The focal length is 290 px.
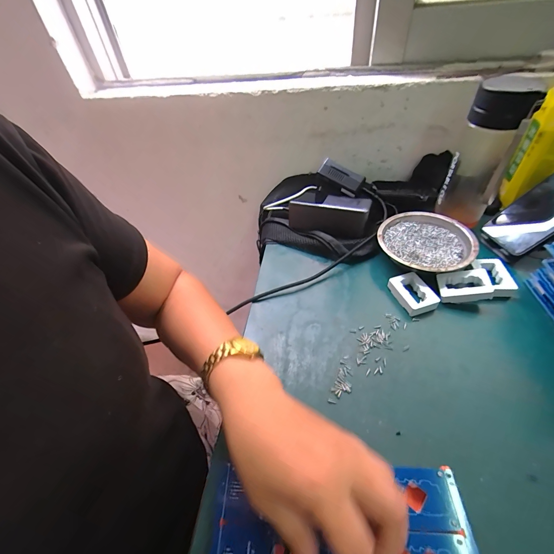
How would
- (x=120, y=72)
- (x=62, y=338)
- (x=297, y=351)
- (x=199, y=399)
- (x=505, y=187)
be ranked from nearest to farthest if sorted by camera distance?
(x=62, y=338)
(x=297, y=351)
(x=199, y=399)
(x=505, y=187)
(x=120, y=72)

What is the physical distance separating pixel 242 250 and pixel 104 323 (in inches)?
22.50

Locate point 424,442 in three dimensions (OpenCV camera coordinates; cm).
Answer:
(13.6, 15.3, 26.5)

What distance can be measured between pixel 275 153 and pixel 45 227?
0.457 meters

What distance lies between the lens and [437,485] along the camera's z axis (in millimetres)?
227

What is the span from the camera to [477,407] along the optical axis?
0.282m

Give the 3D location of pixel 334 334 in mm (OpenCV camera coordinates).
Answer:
(72, 72, 360)

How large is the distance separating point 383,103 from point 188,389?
55.8 centimetres

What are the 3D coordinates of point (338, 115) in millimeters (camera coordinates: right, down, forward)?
(109, -283, 504)

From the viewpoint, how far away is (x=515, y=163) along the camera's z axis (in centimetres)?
45.7

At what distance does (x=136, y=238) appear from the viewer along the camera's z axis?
290 mm

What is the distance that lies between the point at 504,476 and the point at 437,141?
0.480 metres

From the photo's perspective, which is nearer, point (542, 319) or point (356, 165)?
point (542, 319)

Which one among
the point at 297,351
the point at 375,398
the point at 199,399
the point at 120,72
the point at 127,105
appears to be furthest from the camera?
the point at 120,72

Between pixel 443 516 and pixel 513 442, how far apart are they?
0.350ft

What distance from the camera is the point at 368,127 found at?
502 millimetres

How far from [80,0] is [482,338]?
832 mm

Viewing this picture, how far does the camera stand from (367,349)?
0.338 meters

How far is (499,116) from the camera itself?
34.6 centimetres

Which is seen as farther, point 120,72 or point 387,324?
point 120,72

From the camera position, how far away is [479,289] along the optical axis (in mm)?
355

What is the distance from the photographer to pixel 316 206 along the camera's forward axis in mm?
465

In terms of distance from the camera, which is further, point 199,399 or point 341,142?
point 341,142
